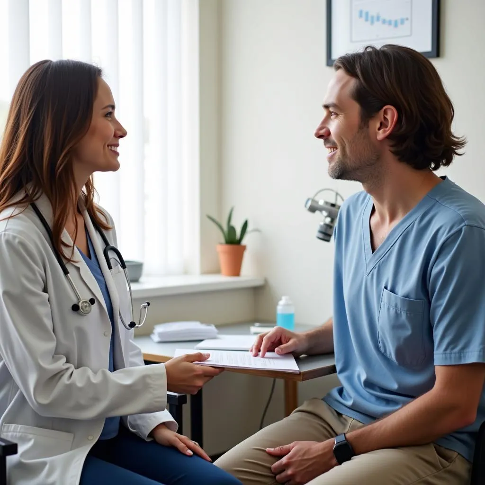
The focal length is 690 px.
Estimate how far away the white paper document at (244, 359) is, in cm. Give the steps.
Edges: (174, 355), (297, 363)
Actual size ~ 33.1 cm
Size in pixels = sqrt((297 - 174)**2 + (363 - 355)**2) = 123 px
Distance = focal length * actual size / size in pixels = 690 * 33.1 / 123 = 185.7 cm
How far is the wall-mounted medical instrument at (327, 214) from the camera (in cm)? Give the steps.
Edges: (332, 189), (317, 238)
Actual size ~ 18.7 cm
Size in pixels = sqrt((332 - 317)**2 + (238 - 189)**2) = 51 px
Distance = focal length * actual size / size in pixels = 690 * 18.7 / 51 = 253.0 cm
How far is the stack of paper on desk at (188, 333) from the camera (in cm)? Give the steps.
Edges: (151, 334), (217, 331)
Actual size ~ 22.8 cm
Size in pixels = sqrt((217 - 151)**2 + (334 - 331)**2) = 66 px
Distance = focal length * actual size / size in pixels = 690 * 22.8 / 66 = 238.4 cm
